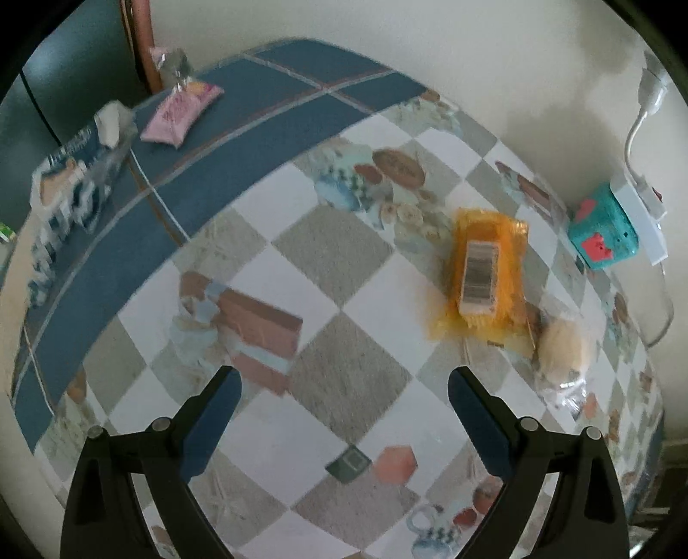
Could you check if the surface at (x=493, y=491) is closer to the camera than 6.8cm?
Nope.
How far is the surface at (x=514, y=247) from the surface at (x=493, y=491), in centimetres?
Straight-line distance, the surface at (x=514, y=247) to the surface at (x=493, y=491): 19.6cm.
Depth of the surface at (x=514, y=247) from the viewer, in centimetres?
The range from the camera to the surface at (x=514, y=247) is 15.7cm.
